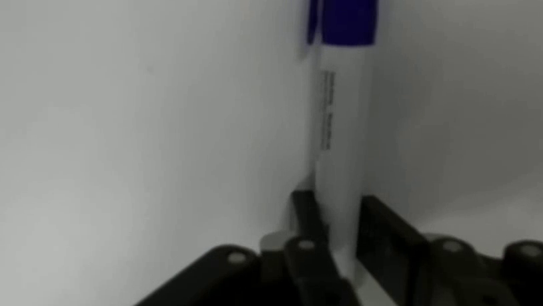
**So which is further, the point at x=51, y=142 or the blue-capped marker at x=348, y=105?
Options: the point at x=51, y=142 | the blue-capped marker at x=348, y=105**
the point at x=51, y=142

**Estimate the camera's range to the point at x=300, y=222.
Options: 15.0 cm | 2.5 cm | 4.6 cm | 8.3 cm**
15.0 cm

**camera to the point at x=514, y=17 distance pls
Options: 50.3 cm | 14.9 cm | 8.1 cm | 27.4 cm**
14.9 cm

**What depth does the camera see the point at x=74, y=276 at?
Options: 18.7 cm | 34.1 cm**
18.7 cm

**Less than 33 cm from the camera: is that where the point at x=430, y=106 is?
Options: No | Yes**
Yes

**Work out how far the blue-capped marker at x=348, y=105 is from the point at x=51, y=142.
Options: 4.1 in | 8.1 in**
4.1 in

